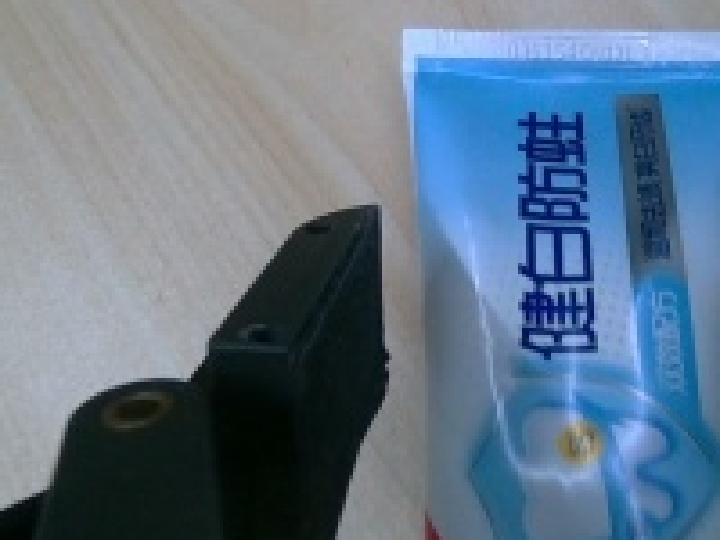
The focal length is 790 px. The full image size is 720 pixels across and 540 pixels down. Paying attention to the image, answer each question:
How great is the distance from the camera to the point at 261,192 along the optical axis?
0.467 ft

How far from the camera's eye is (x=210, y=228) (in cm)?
14.3

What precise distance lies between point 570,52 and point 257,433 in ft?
0.28

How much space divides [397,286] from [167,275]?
0.04 m

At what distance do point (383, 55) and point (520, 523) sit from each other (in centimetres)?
8.7

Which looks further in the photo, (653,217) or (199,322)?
(199,322)

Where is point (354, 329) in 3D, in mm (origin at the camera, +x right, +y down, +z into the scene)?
(0, 6, 88)

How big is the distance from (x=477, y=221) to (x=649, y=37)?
1.98 inches

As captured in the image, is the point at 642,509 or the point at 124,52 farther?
the point at 124,52

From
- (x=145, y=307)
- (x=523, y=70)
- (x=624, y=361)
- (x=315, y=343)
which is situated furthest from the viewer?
(x=145, y=307)

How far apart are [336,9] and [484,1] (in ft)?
0.09

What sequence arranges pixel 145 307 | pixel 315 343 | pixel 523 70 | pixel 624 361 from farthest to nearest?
1. pixel 145 307
2. pixel 523 70
3. pixel 624 361
4. pixel 315 343

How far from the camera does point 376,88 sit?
0.467ft

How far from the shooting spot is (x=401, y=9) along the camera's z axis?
0.14 metres

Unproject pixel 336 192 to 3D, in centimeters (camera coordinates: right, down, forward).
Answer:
(-0.4, -1.4, 13.9)

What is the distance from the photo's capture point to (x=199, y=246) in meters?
0.14

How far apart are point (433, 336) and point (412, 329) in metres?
0.04

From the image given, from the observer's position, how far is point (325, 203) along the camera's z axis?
0.14 metres

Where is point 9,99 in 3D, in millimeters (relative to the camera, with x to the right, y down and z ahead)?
(-65, -33, 158)

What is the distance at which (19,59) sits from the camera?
16.0 centimetres

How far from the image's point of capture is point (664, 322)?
0.10 meters

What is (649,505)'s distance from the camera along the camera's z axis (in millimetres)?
91

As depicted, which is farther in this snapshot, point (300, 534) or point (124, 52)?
point (124, 52)
